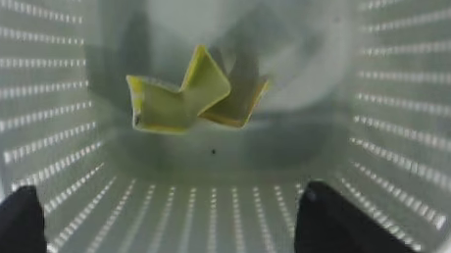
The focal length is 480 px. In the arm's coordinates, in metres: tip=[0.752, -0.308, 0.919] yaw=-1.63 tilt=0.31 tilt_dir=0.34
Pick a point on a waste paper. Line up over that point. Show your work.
Waste paper: at (189, 95)
Where the gripper would land: (188, 127)
Gap right in the image ≈ 0.000 m
Gap up in the image ≈ 0.014 m
Image right, in the arm's axes = (cos(yaw), sin(yaw)) = (cos(-1.63), sin(-1.63)) = (-0.059, -0.998)
Image up, in the arm's axes = (-sin(yaw), cos(yaw)) = (0.998, -0.059)
Move = gap right × image right + gap up × image up = 0.000 × (-0.059, -0.998) + 0.014 × (0.998, -0.059) = (0.014, -0.001) m
Target = tip + move = (0.752, -0.308) + (0.014, -0.001) = (0.766, -0.309) m
Length of the move = √(0.014² + (-0.001)²) = 0.014 m
Lined up before the move (within 0.02 m)? 0.014 < 0.02, so yes
